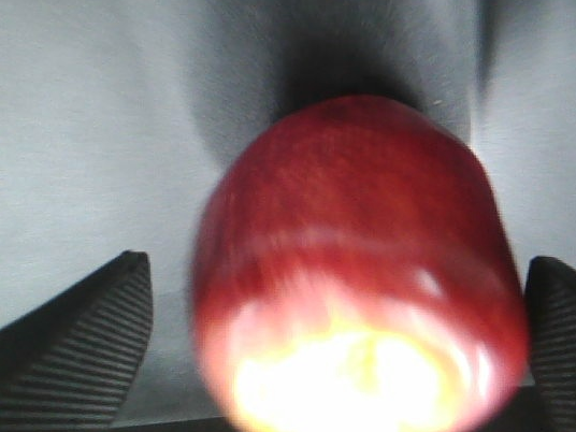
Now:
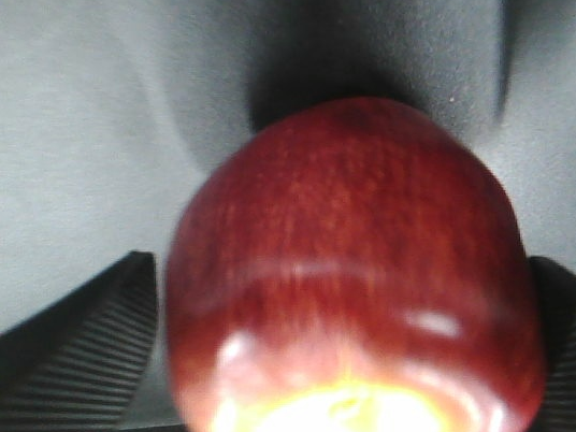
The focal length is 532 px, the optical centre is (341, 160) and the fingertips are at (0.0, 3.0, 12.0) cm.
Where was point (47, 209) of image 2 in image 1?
[69, 205]
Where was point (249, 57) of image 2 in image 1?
[257, 65]
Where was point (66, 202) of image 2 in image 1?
[87, 198]
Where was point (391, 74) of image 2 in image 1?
[383, 78]
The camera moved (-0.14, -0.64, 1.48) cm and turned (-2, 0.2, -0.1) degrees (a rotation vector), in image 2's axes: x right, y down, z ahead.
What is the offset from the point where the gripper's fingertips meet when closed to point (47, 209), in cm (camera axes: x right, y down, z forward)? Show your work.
Match in image 1: (69, 205)
Lens distortion: small
Corrected for the turn = (69, 205) rotated by (2, -0.2, 0.1) degrees = (67, 186)
Disparity in y = 186 - 209 = -23 px
Pixels from centre = 186 - 160 = 26 px
Depth = (focal length * move down - pixels from centre * move ahead) / disparity = (532 * (-0.64) - 26 * 1.48) / (-23) = (-340.48 - 38.48) / (-23) = -378.96 / (-23) = 16.5 cm
Right of the camera ~ -9.0 cm
Down from the camera ~ 1.5 cm
From the fingertips = (right, down, depth) - fingertips = (-9.0, 1.5, 16.5) - (0.0, 3.0, 12.0) = (-9.0, -1.5, 4.5) cm
Would the fingertips close on that exact spot? no
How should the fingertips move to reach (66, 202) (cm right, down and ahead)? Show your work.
Match in image 1: (87, 198)
Lens distortion: small
Corrected for the turn = (87, 198) rotated by (2, -0.2, 0.1) degrees = (85, 179)
Disparity in y = 179 - 202 = -23 px
Pixels from centre = 179 - 160 = 19 px
Depth = (focal length * move down - pixels from centre * move ahead) / disparity = (532 * (-0.64) - 19 * 1.48) / (-23) = (-340.48 - 28.12) / (-23) = -368.6 / (-23) = 16.0 cm
Right of the camera = (x - centre x) * depth / focal length = (66 - 341) * 16.0 / 532 = -8.3 cm
Down from the camera = (y - centre y) * depth / focal length = (202 - 160) * 16.0 / 532 = 1.3 cm
From the fingertips = (right, down, depth) - fingertips = (-8.3, 1.3, 16.0) - (0.0, 3.0, 12.0) = (-8.3, -1.7, 4.0) cm
Would the fingertips close on that exact spot? no
